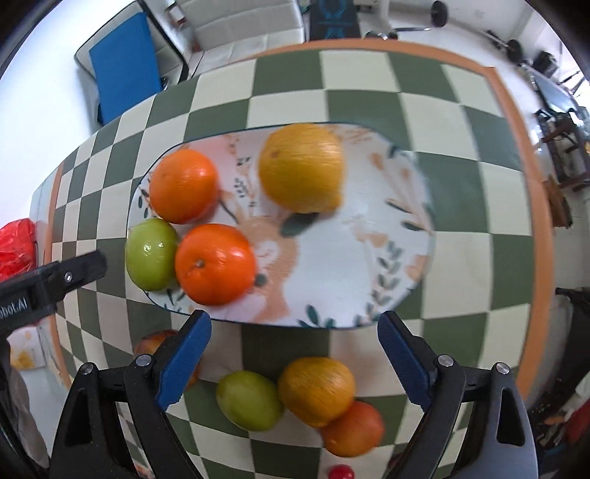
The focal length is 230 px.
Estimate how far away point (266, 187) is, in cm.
13.9
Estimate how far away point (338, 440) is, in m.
0.13
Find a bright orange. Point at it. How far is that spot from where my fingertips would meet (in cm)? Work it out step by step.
Where the fingertips would meet: at (294, 312), depth: about 12.9 cm
Bright orange: at (214, 261), depth: about 14.0 cm
Forward = object depth - fingertip depth = 14.0 - 12.9 = 1.1 cm
Right of the fingertips: about -5.2 cm
Down from the fingertips: about -2.9 cm
Straight-line distance = sqrt(forward^2 + right^2 + down^2) = sqrt(1.1^2 + (-5.2)^2 + (-2.9)^2) = 6.1 cm
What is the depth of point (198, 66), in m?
0.58
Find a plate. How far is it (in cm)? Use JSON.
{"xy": [345, 266], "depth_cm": 17.2}
